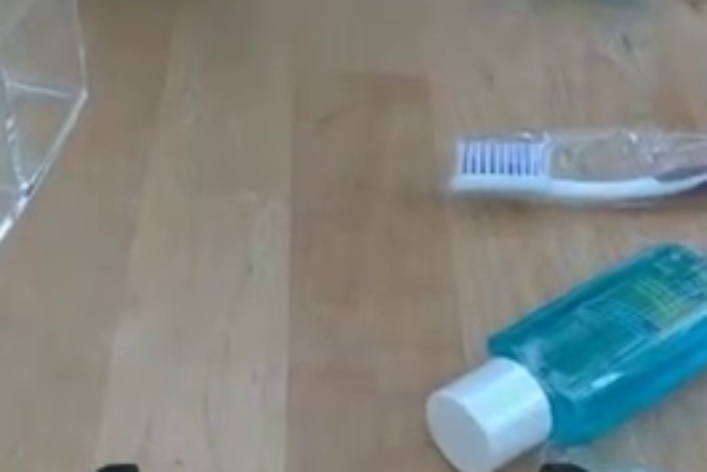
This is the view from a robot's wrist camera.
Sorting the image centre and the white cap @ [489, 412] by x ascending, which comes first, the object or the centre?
the centre
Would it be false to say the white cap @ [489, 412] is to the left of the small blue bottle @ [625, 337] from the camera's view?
no
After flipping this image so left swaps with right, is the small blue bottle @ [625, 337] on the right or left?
left
